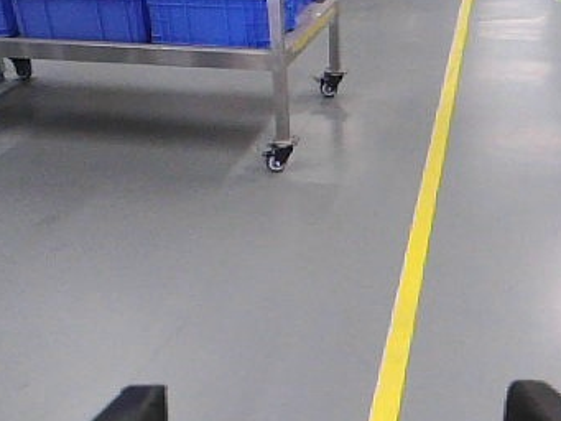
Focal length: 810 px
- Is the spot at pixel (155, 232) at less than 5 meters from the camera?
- yes
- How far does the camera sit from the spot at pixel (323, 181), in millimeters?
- 2591 millimeters
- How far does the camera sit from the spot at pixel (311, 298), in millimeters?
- 2003 millimeters
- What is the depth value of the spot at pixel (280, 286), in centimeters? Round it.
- 206 centimeters
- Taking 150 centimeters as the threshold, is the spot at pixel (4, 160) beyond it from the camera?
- yes
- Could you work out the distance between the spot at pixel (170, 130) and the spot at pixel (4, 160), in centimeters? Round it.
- 58 centimeters
